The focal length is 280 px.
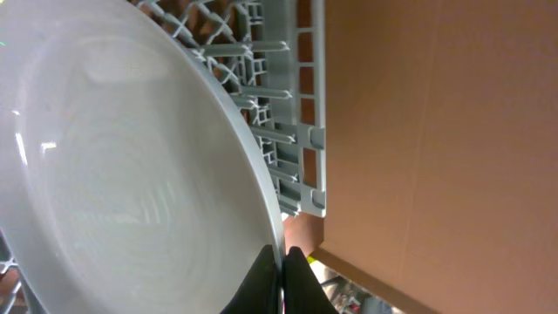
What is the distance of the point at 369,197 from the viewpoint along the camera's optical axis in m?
0.50

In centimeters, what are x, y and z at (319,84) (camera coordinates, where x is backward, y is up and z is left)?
(-35.2, 9.0, -5.4)

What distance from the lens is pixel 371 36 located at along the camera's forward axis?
39.2cm

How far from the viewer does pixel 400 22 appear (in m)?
0.36

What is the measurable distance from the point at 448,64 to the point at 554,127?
0.13 metres

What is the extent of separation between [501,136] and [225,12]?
358mm

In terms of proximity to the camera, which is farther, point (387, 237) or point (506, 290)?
point (387, 237)

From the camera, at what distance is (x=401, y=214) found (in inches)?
18.58

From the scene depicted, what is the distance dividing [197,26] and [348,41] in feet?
0.74

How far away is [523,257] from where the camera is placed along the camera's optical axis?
0.37m

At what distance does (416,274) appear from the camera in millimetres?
498

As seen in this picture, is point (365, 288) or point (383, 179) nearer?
point (383, 179)

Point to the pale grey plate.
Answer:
(114, 174)

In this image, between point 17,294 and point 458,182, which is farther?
point 458,182

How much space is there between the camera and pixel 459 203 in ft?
1.31

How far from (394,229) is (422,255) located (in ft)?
0.20

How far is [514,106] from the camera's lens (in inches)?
12.45

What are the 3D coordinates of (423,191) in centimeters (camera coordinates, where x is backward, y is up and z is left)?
(-42.8, -5.3, -22.3)
